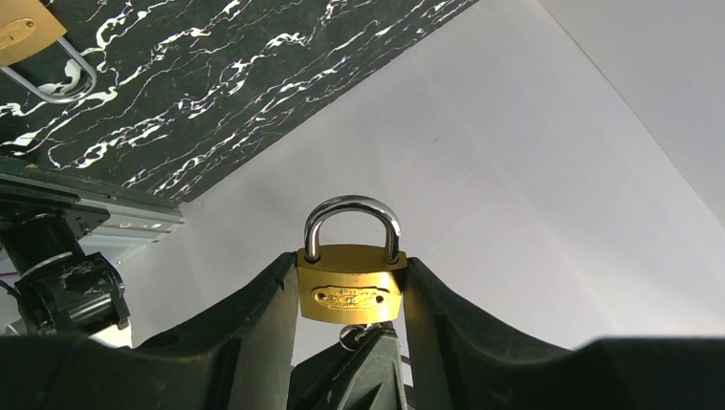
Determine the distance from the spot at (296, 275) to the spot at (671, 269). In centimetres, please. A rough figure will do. 75
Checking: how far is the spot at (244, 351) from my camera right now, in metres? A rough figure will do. 0.08
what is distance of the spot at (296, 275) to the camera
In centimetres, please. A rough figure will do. 14
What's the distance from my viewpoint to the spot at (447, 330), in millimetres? 82
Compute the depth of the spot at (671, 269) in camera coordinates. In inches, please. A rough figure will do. 26
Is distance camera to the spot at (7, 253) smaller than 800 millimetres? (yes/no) Yes.
